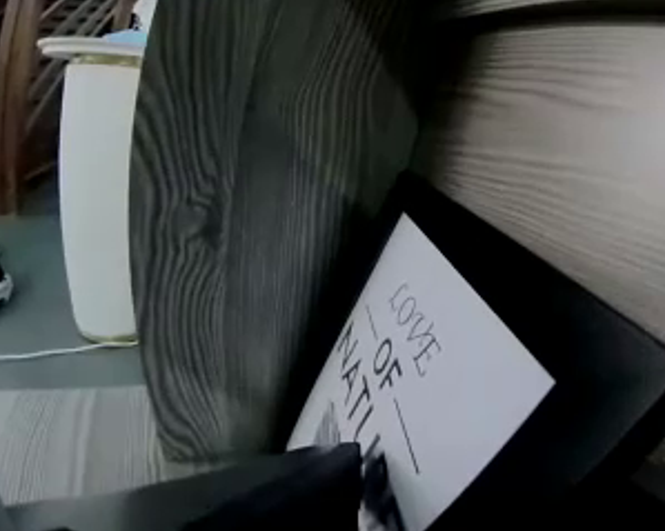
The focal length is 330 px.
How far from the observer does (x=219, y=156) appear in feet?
0.488

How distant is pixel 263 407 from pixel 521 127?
20.7 cm

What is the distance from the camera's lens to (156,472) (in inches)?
7.94

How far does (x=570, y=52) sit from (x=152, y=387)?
246mm

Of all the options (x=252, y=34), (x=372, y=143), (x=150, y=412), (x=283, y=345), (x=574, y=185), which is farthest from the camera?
(x=150, y=412)

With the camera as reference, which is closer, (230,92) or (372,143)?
(230,92)

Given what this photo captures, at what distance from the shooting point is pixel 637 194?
65mm

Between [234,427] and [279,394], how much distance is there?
0.038 m

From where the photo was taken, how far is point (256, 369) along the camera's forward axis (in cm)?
19.6

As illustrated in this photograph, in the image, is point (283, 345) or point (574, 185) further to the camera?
point (283, 345)

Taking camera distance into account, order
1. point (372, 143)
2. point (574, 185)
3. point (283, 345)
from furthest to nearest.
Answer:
point (283, 345) → point (372, 143) → point (574, 185)

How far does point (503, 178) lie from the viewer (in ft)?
0.372

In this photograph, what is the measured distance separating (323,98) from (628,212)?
0.133 metres

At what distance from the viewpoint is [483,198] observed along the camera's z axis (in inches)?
4.76

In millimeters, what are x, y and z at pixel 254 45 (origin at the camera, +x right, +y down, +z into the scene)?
(-37, -91, 133)

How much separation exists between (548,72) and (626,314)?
0.288ft

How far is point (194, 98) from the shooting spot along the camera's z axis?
13.6 cm

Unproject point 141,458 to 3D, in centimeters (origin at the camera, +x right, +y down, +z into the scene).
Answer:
(-13.8, 12.6, 20.9)

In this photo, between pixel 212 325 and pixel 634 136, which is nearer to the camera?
pixel 634 136

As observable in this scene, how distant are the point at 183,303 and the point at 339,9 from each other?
0.502ft

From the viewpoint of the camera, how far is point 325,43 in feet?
0.458

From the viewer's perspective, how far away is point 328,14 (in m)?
0.134

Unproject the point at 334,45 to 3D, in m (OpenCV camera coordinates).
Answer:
(-0.004, -0.098, 0.141)
